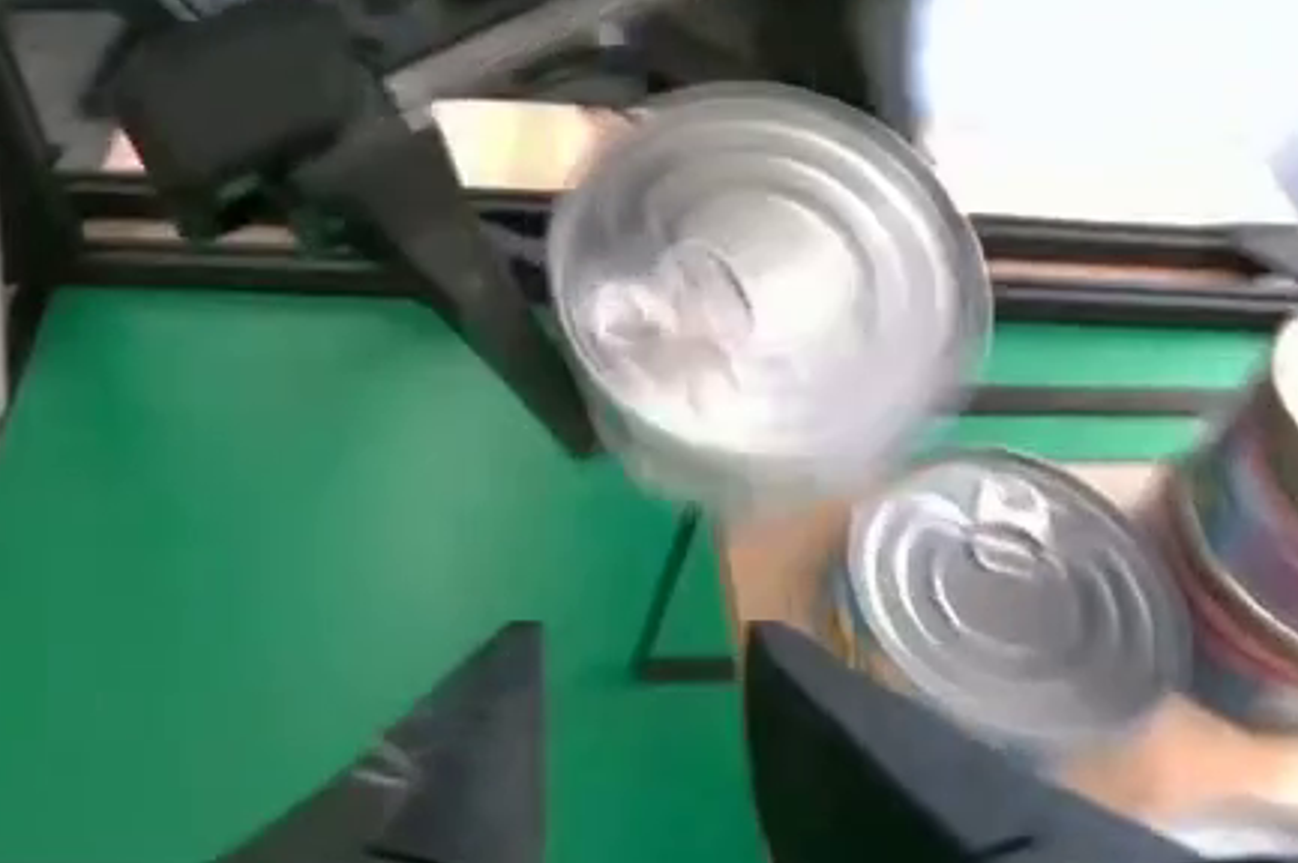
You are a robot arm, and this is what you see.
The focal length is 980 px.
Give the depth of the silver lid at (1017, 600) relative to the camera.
0.24 m
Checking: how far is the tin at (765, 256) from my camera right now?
0.21 m
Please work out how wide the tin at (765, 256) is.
0.09 m
